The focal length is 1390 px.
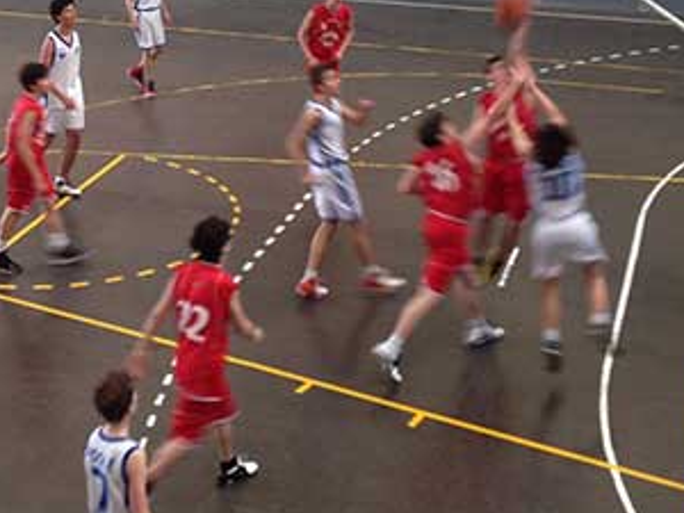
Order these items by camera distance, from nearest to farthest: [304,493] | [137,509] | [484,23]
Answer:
[137,509], [304,493], [484,23]

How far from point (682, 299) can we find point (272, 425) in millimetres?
3957

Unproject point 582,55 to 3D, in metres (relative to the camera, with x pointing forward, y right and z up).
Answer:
(19.01, 3.23, 2.71)

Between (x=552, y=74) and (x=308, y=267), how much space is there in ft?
25.7

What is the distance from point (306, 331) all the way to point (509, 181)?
6.50 feet

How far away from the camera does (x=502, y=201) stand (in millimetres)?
11139

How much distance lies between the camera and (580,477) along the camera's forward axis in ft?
29.3

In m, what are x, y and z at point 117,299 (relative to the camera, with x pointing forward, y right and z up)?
(11.13, -1.81, -0.35)

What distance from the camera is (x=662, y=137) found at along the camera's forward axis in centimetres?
1561

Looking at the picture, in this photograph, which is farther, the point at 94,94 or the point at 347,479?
the point at 94,94

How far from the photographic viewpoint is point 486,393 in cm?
992

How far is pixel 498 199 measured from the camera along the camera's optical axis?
11.1 meters

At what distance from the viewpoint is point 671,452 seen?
9.28 meters

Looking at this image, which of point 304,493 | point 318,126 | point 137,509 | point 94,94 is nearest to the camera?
point 137,509

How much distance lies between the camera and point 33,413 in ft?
30.8

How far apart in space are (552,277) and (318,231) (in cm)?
264

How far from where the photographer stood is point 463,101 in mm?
16868

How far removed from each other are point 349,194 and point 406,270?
1395mm

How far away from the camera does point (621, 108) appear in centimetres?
1669

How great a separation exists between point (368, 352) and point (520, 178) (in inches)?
73.3

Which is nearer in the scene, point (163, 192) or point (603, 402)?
point (603, 402)

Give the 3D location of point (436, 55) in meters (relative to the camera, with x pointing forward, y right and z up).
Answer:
(18.91, 1.28, 2.72)

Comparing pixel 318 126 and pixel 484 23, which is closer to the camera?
pixel 318 126
